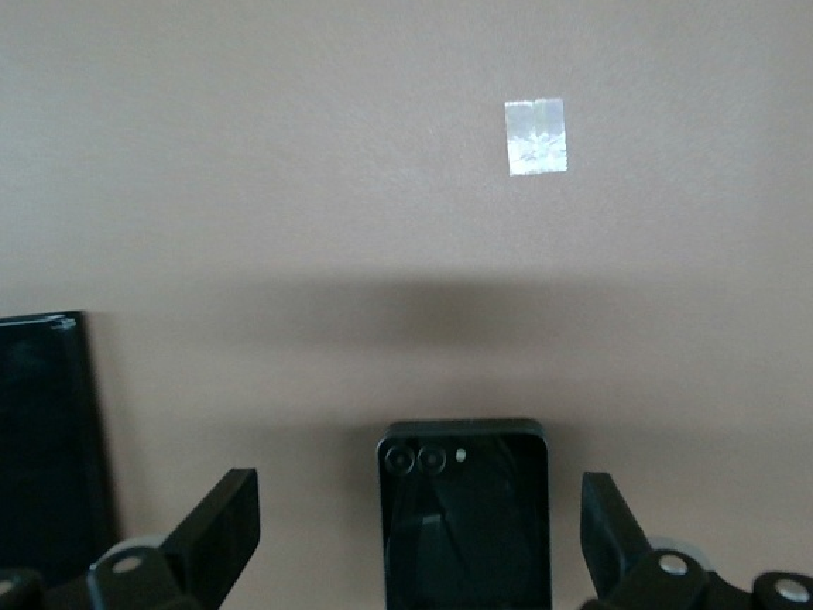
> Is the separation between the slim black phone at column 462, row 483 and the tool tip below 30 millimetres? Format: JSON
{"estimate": false}
